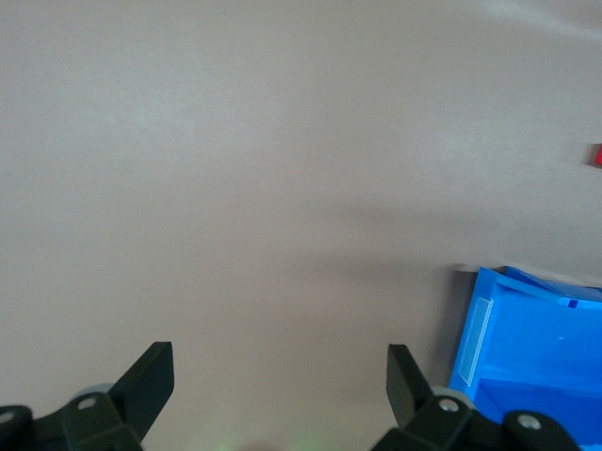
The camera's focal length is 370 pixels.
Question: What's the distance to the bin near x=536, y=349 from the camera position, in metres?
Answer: 0.676 metres

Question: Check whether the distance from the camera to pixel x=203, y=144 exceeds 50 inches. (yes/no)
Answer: no

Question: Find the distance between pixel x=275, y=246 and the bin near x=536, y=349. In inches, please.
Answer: 20.7 inches

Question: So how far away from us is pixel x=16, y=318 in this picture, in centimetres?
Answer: 63.1 centimetres

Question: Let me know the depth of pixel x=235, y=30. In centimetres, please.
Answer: 56.4 centimetres

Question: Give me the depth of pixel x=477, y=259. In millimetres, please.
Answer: 644 millimetres

